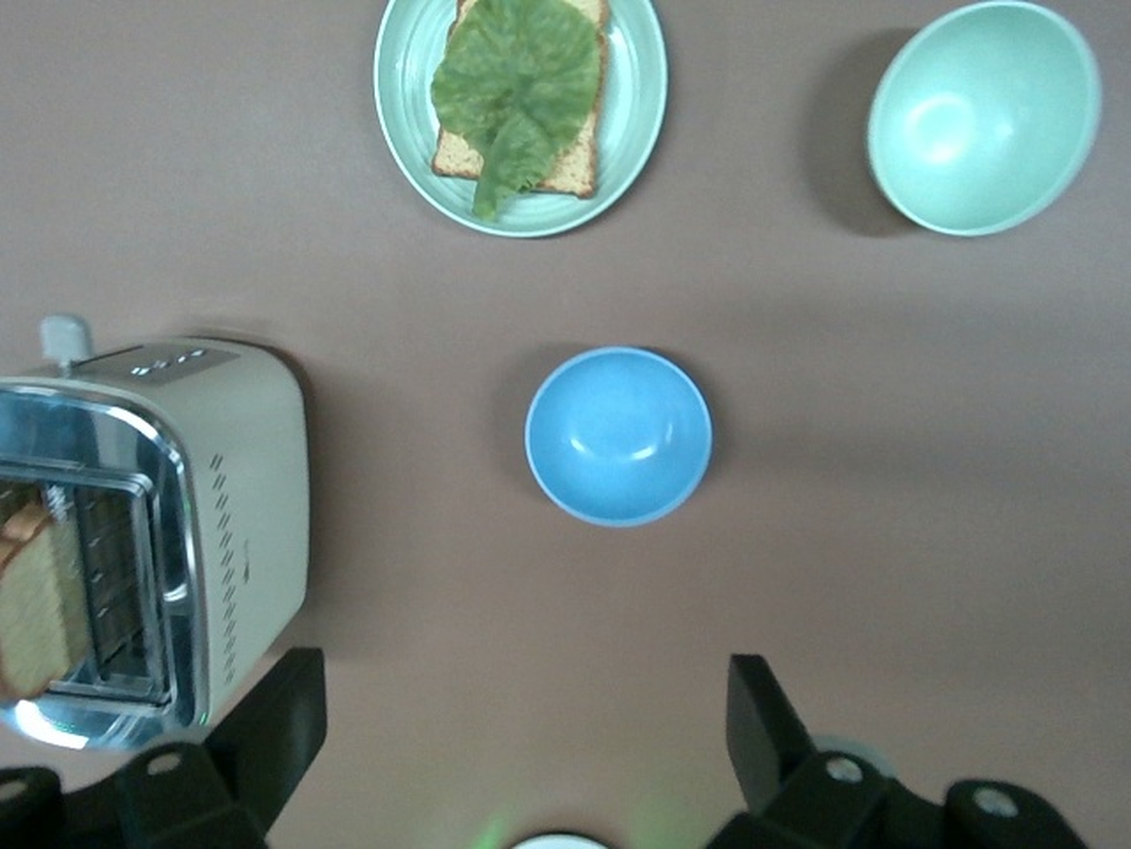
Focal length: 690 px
> The blue bowl @ (619,423) less wide than 60 mm? Return a boolean.
False
